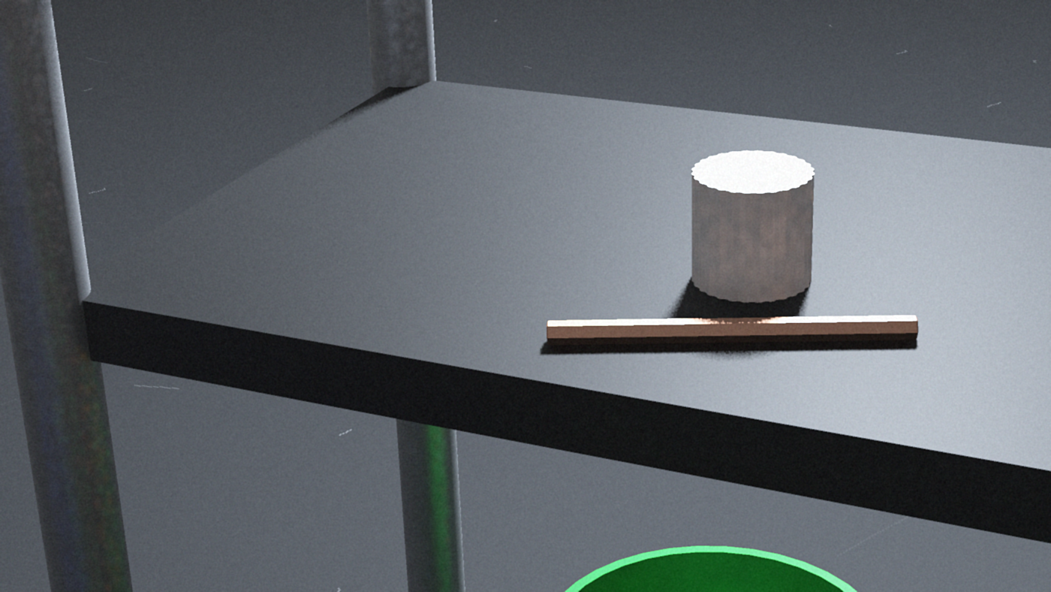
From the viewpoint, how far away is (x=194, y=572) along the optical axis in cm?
73.4

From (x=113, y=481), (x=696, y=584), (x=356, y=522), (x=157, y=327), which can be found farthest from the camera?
(x=356, y=522)

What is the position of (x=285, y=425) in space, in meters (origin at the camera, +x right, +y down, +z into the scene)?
(-0.105, 0.057, 0.842)

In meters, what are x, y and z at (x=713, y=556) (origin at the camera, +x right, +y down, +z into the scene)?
(0.054, 0.075, 0.549)

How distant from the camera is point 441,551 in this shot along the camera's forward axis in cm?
62.3

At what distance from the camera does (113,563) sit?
45.1 centimetres

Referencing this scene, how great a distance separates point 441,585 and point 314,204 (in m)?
0.20

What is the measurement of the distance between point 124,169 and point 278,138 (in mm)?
99

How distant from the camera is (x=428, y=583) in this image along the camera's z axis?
2.059ft

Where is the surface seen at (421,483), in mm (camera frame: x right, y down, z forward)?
(-33, 60, 612)

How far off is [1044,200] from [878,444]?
13.1cm

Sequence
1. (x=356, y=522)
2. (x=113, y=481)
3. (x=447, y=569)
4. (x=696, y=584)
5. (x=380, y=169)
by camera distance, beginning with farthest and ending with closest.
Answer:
(x=356, y=522) > (x=447, y=569) > (x=696, y=584) > (x=380, y=169) > (x=113, y=481)

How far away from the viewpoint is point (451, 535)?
0.62 metres

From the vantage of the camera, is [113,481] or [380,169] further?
[380,169]

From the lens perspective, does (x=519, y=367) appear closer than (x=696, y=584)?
Yes

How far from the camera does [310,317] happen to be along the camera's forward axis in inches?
16.24

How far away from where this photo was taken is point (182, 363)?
0.42 metres

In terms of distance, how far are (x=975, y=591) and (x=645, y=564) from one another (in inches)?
8.10

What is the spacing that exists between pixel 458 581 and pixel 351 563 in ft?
0.37

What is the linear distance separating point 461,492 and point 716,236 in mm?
391

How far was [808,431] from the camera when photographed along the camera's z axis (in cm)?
35.9

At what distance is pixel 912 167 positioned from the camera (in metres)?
0.48

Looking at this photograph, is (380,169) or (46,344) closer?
(46,344)
